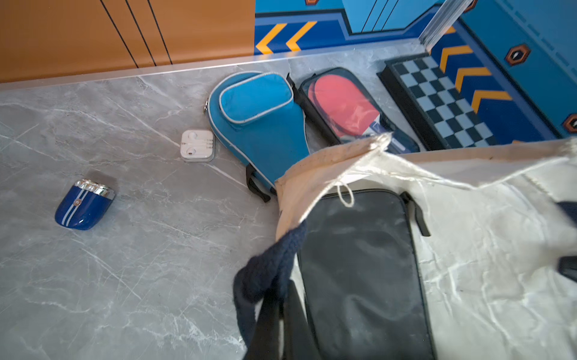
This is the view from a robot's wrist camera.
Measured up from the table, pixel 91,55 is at 17 mm.
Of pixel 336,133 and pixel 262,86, pixel 336,133 is lower.
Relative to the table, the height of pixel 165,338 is 0 mm.
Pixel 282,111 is 36 mm above the table.
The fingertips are 262 mm off the table.
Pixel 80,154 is 0 mm above the table.
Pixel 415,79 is 38 mm above the table.
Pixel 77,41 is 45 mm above the table.
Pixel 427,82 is 39 mm above the table.
